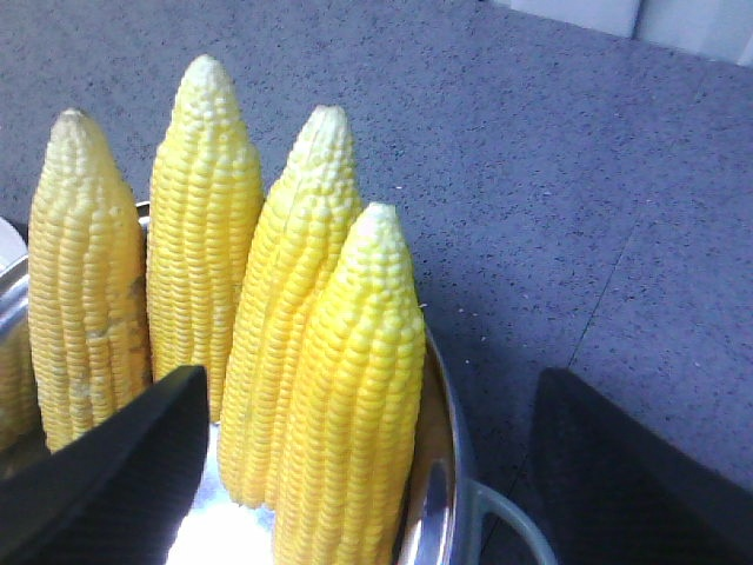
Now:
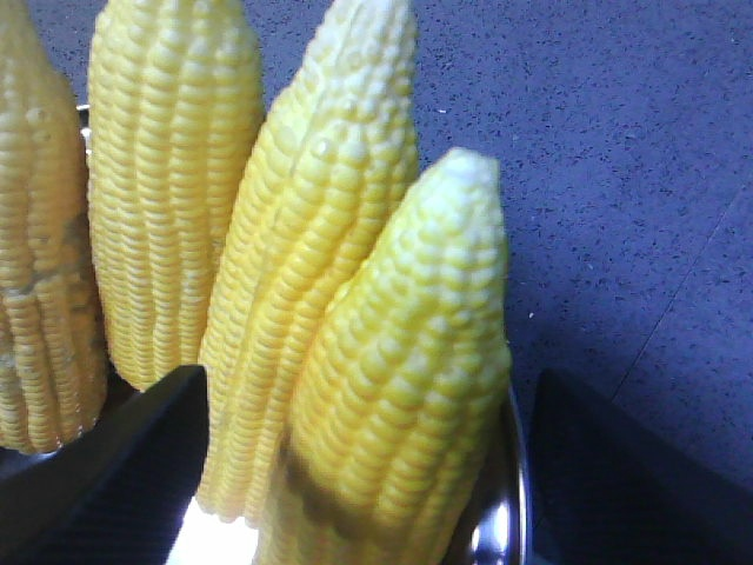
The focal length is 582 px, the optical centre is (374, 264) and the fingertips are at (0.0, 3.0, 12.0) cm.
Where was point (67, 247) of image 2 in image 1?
[130, 301]
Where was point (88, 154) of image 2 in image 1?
[148, 234]
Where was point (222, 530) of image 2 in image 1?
[248, 520]
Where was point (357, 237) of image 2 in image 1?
[328, 266]
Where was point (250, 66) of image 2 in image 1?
[253, 169]
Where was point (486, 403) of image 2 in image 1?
[409, 348]
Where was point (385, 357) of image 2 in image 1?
[346, 322]
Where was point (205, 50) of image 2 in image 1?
[226, 162]
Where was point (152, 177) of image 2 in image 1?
[194, 243]
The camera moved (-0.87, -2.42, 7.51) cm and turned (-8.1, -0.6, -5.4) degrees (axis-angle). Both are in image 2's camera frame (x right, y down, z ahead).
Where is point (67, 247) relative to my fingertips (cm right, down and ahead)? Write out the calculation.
Same point in image 1: (130, 301)
Lens distortion: small
Without the rotation = (130, 301) rotated by (8.1, 0.6, 5.4) degrees = (138, 196)
Disparity in x = 138 − 67 = 71 px
Pixels from centre = 138 − 374 = -236 px
Depth = (focal length × move right − pixels from centre × move ahead) ÷ disparity = (582 × (-0.87) − (-236) × 7.51) ÷ 71 = (-506.34 − (-1772.36)) ÷ 71 = 1266.02 ÷ 71 = 17.8 cm
Right of the camera = (x − centre x) × depth ÷ focal length = (67 − 374) × 17.8 ÷ 582 = -9.4 cm
Down from the camera = (y − centre y) × depth ÷ focal length = (247 − 264) × 17.8 ÷ 582 = -0.5 cm
Offset = (right, down, depth) − fingertips = (-9.4, -0.5, 17.8) − (0.0, 3.0, 12.0) = (-9.4, -3.5, 5.8) cm
Between the fingers? no
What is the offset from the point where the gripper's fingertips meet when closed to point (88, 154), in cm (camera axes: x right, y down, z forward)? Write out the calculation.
Same point in image 1: (148, 234)
Lens distortion: small
Without the rotation = (148, 234) rotated by (8.1, 0.6, 5.4) degrees = (158, 129)
Disparity in x = 158 − 88 = 70 px
Pixels from centre = 158 − 374 = -216 px
Depth = (focal length × move right − pixels from centre × move ahead) ÷ disparity = (582 × (-0.87) − (-216) × 7.51) ÷ 70 = (-506.34 − (-1622.16)) ÷ 70 = 1115.82 ÷ 70 = 15.9 cm
Right of the camera = (x − centre x) × depth ÷ focal length = (88 − 374) × 15.9 ÷ 582 = -7.8 cm
Down from the camera = (y − centre y) × depth ÷ focal length = (154 − 264) × 15.9 ÷ 582 = -3.0 cm
Offset = (right, down, depth) − fingertips = (-7.8, -3.0, 15.9) − (0.0, 3.0, 12.0) = (-7.8, -6.0, 3.9) cm
Between the fingers? no
